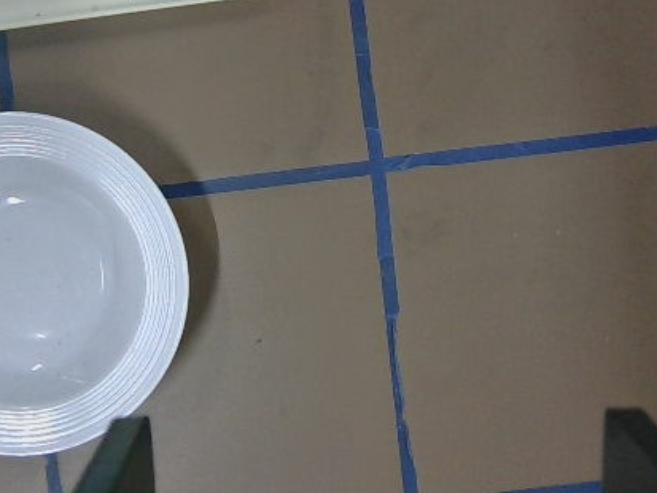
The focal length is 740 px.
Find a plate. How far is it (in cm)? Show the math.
Pixel: (16, 264)
Opposite edges: (15, 113), (15, 454)
Size in pixels = 454 − 113 = 341 px
Physical size ≈ 22.2 cm
Distance from the camera = focal length × physical size / size in pixels = 740 × 22.2 / 341 = 48.2 cm
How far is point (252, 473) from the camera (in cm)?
51.0
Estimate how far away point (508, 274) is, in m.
0.51
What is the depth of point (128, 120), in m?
0.50
